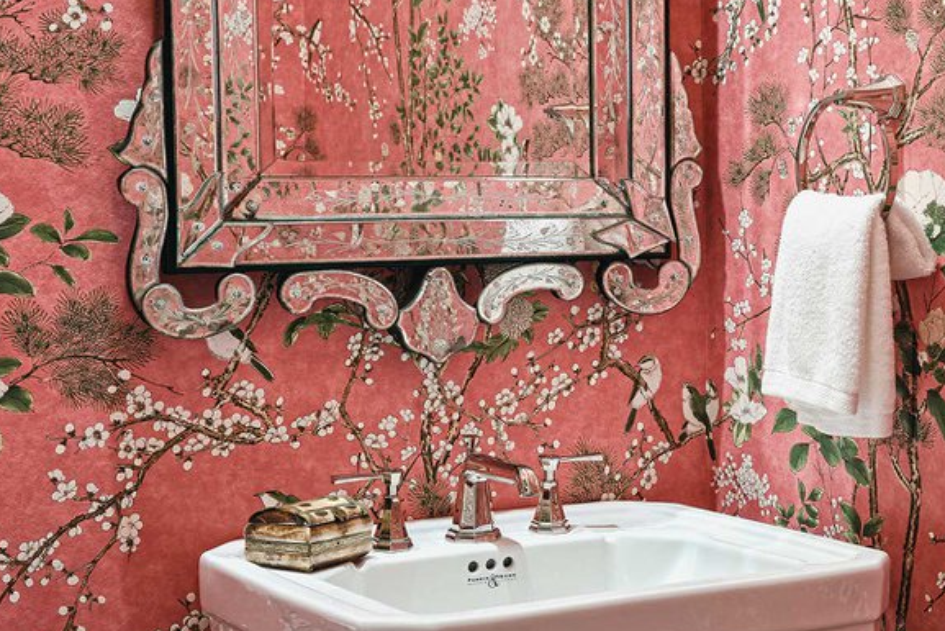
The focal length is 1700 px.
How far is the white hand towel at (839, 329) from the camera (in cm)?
191.7
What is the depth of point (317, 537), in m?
1.88
